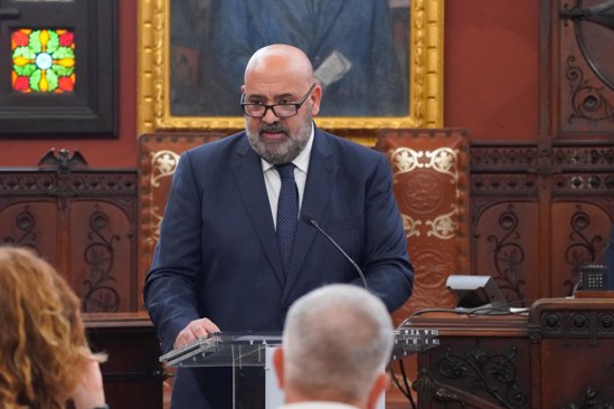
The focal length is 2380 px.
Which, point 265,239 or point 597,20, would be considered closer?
point 265,239

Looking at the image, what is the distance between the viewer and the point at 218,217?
21.6ft

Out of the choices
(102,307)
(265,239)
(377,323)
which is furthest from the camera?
(102,307)

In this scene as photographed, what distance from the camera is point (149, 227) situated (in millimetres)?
11033

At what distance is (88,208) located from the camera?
460 inches

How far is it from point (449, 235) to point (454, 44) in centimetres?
209

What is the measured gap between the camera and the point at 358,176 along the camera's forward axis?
22.1 feet

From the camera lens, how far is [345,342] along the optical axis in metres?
3.67

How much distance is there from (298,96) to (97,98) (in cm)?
635

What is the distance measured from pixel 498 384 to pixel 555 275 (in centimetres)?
345

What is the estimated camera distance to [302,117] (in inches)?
259

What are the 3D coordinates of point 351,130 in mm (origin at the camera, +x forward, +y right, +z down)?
(12593, 237, -393)

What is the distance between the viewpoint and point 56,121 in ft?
41.8

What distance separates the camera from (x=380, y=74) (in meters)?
12.7

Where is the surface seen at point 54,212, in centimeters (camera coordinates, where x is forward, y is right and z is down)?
(1168, -124, 4)

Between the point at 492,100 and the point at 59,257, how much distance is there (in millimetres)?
2586

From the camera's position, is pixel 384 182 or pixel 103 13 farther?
pixel 103 13

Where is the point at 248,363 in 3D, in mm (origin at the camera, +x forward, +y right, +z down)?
(5642, -138, 378)

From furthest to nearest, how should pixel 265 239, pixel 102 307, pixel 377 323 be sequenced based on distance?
pixel 102 307 → pixel 265 239 → pixel 377 323

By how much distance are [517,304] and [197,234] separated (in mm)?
4849

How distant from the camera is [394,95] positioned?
1265cm

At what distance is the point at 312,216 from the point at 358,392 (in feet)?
9.24

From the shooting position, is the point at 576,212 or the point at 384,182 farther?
the point at 576,212
